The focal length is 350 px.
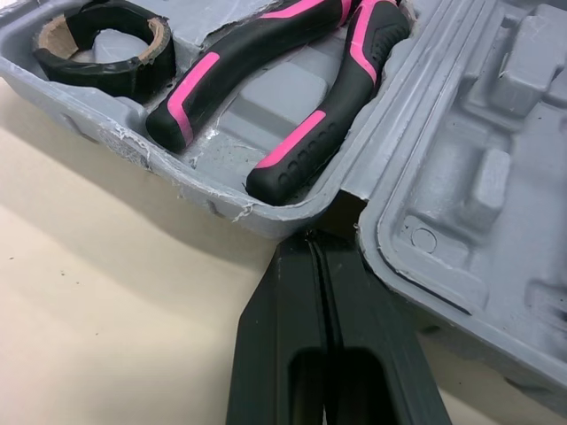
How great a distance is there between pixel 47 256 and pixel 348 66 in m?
0.10

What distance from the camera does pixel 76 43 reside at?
11.3cm

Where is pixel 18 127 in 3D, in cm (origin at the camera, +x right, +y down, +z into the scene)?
(-8.9, -2.9, 11.7)

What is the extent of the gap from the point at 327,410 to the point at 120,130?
77mm

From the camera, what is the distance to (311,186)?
94 mm

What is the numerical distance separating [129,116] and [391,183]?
7.0 centimetres

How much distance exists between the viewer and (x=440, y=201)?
0.322ft

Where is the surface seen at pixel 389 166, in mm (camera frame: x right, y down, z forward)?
(27, -12, 87)

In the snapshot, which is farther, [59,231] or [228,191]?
[59,231]

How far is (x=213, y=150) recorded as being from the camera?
10.3cm

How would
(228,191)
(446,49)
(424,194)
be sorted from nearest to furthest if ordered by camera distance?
(228,191)
(424,194)
(446,49)

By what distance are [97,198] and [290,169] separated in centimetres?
6.2

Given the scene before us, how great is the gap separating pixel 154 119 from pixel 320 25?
70 mm

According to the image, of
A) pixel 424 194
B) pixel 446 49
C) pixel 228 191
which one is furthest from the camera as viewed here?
pixel 446 49

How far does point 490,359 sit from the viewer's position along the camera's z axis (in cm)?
7.0

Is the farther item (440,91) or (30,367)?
(440,91)

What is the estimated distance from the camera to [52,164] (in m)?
0.11

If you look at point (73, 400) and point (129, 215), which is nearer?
point (73, 400)

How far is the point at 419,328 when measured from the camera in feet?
0.25

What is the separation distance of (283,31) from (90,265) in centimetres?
9.4

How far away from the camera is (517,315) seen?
8.5 centimetres

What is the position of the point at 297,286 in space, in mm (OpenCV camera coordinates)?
(3, 13, 64)

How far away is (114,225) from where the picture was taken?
10.2 cm
